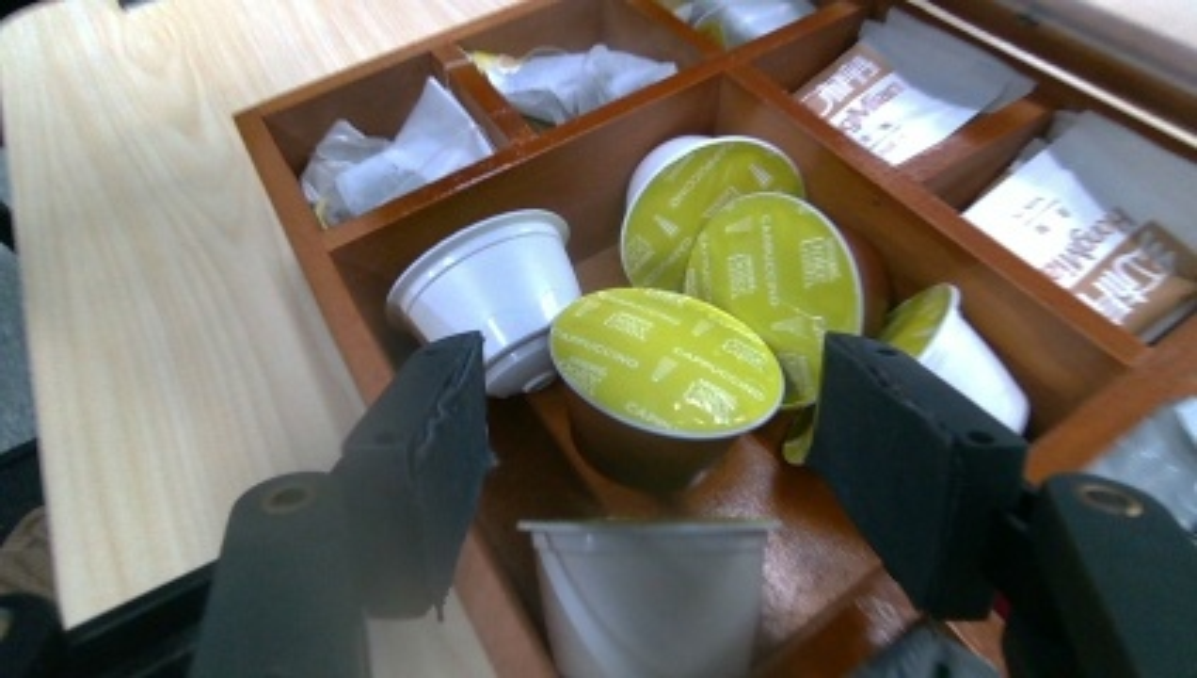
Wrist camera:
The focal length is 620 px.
Any idea how wide the yellow-green lid @ (662, 360) is? Don't use digits. five centimetres
Guess how far the yellow-green lid @ (662, 360) is from the lens. Don't use digits. thirteen centimetres
